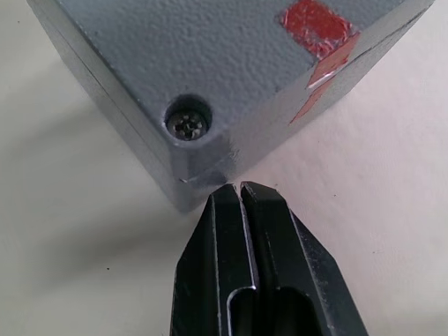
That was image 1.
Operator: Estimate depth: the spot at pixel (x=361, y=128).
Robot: Roughly 11.8 centimeters from the viewpoint.
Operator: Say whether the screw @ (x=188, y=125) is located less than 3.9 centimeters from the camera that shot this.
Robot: no
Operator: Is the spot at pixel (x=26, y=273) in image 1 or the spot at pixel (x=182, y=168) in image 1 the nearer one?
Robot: The spot at pixel (x=182, y=168) in image 1 is closest.
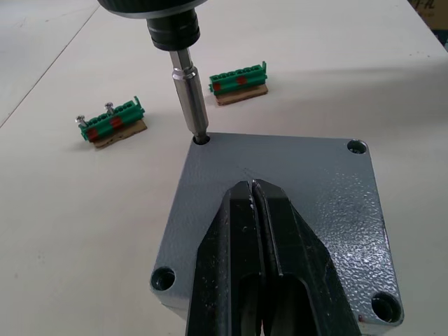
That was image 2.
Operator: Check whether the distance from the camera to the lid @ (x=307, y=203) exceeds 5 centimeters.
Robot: yes
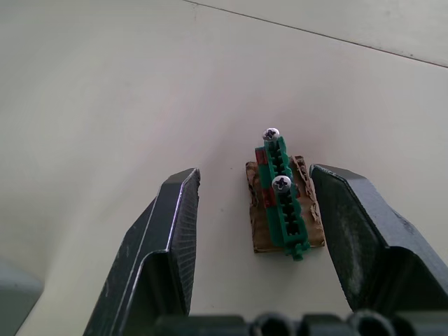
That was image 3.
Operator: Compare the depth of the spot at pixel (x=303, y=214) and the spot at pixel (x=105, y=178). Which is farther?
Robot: That's the spot at pixel (x=105, y=178).
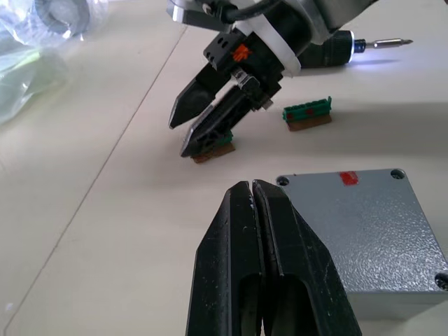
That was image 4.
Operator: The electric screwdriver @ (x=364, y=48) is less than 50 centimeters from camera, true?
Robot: yes
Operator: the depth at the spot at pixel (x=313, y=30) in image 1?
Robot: Estimated at 6.2 centimeters.
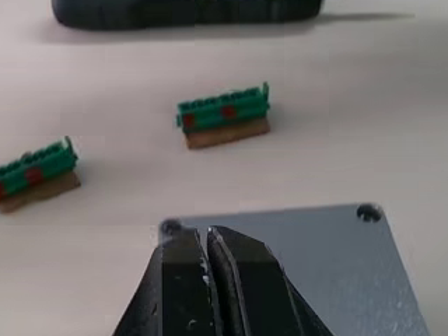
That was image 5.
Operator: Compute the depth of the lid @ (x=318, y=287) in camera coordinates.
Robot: It's about 16.5 centimeters away.
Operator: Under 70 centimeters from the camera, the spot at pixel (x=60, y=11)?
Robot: yes
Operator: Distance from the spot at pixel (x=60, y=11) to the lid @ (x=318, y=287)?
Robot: About 26.4 centimeters, straight-line.
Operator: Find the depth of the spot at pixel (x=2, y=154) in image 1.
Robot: Estimated at 10.2 centimeters.
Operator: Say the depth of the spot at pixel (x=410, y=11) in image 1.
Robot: Close to 8.1 centimeters.
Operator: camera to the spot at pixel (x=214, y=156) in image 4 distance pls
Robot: 27.0 centimeters or so.
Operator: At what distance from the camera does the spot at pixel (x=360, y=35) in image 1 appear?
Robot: Roughly 6.6 centimeters.
